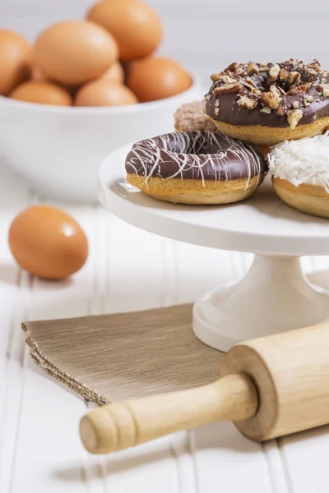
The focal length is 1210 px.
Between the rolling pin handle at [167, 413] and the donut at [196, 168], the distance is 5.6 inches.
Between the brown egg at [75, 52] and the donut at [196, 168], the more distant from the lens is the brown egg.
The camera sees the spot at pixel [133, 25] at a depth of 37.2 inches.
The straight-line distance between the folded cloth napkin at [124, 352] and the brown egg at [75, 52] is 11.7 inches.
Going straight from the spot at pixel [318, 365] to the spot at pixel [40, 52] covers 16.1 inches.
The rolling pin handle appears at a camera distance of 22.6 inches.
